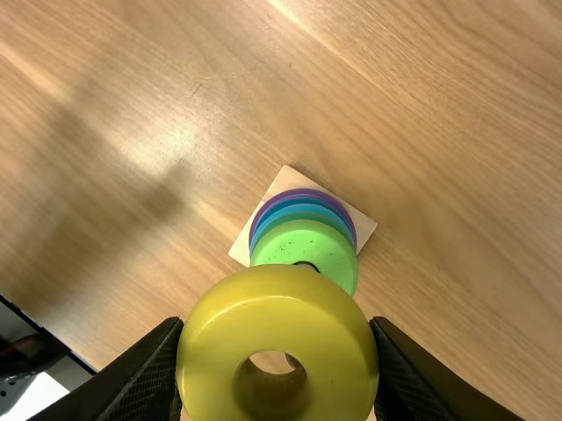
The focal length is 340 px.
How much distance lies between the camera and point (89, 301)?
0.299 m

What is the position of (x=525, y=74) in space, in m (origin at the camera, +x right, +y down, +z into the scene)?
(0.189, -0.105, 0.255)

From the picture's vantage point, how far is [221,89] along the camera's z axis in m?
0.272

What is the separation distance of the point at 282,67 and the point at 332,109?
0.051m

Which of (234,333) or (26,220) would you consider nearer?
(234,333)

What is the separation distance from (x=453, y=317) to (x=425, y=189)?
0.110 m

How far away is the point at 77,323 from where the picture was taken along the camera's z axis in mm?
302

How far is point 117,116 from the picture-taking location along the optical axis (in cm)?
27.9

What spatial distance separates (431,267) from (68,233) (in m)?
0.308

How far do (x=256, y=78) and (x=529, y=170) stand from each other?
0.225m

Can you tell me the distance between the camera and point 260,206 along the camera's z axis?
0.261 m

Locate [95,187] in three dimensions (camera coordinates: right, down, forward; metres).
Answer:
(-0.153, -0.021, 0.287)

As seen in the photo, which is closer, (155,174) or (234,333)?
(234,333)

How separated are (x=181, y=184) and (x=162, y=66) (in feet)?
0.316

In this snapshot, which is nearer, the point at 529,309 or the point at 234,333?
the point at 234,333

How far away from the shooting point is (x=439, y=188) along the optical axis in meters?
0.269

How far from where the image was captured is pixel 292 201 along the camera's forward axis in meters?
0.211

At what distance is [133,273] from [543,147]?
13.61 inches

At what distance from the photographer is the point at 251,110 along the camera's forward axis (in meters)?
0.272

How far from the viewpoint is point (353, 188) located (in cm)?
27.4

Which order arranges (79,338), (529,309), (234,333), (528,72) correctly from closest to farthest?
(234,333) < (528,72) < (529,309) < (79,338)

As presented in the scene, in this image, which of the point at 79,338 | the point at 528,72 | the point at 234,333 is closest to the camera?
the point at 234,333

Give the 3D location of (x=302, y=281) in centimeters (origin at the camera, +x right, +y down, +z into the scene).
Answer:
(0.6, 1.6, 7.9)
